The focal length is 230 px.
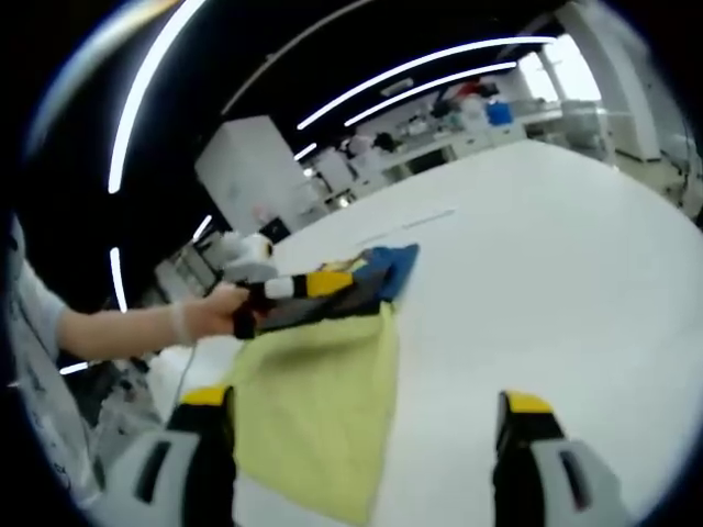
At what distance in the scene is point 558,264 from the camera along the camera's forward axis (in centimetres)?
18.8

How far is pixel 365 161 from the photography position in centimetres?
226.3

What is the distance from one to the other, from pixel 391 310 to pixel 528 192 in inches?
14.28

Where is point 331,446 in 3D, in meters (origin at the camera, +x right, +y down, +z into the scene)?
(-0.027, 0.145, 0.166)

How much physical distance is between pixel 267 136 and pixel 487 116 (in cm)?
289.7

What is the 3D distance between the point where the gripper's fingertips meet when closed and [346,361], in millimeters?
131

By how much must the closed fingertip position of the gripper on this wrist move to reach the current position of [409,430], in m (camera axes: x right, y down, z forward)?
(0.026, 0.061, 0.024)

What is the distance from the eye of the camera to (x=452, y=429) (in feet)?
0.44

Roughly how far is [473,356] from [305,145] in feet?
20.08

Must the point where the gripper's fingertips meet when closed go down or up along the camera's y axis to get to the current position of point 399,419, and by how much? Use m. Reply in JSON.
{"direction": "down", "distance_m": 0.058}

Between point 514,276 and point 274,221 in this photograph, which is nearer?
point 514,276

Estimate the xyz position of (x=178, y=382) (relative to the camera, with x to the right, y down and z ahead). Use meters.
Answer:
(-0.554, 0.301, 0.482)

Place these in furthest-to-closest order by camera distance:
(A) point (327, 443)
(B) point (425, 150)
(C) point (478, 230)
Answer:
(B) point (425, 150)
(C) point (478, 230)
(A) point (327, 443)

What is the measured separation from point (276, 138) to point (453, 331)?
3.69 meters

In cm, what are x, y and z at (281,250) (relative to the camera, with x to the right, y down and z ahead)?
(-40.4, -16.1, 110.5)

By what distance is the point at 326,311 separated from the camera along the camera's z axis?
34.5cm

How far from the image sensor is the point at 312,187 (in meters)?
2.55

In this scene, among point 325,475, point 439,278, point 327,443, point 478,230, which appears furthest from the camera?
point 478,230

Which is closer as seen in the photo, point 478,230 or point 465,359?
point 465,359

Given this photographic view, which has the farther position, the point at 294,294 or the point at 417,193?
the point at 417,193

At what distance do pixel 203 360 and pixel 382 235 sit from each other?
58.5 centimetres

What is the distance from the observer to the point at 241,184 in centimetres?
256.2

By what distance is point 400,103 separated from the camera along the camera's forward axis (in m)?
4.77

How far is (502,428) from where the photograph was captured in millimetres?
68

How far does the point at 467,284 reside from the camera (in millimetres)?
252

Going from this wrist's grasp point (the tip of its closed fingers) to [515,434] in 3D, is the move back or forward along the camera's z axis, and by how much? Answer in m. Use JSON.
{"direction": "back", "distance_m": 0.071}

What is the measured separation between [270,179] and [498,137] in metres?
2.71
